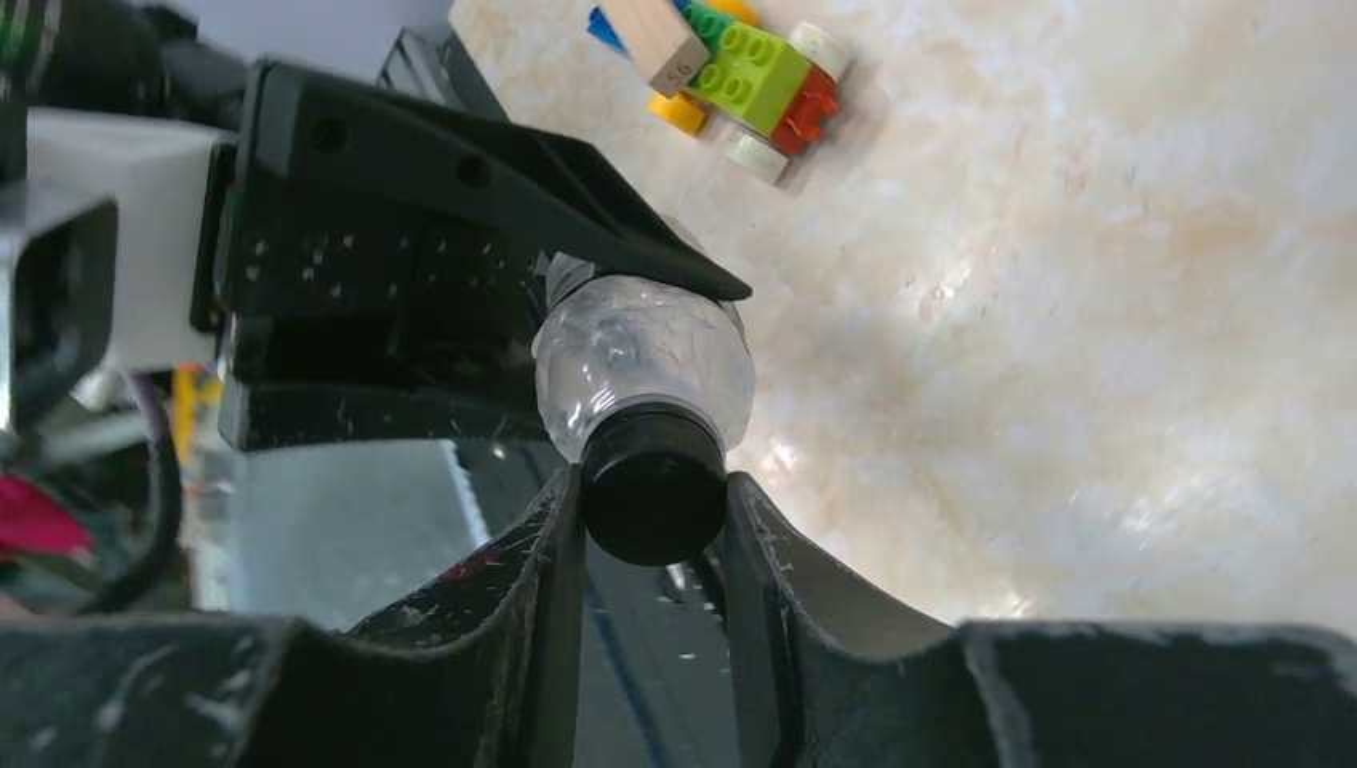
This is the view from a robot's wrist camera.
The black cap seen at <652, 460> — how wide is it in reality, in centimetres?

approx. 2.7 cm

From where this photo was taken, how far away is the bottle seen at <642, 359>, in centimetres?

approx. 15.8 cm

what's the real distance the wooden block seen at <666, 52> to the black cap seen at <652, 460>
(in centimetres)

approx. 20.1 cm

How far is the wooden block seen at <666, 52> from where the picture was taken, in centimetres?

approx. 27.0 cm

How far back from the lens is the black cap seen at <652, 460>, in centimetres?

approx. 13.0 cm

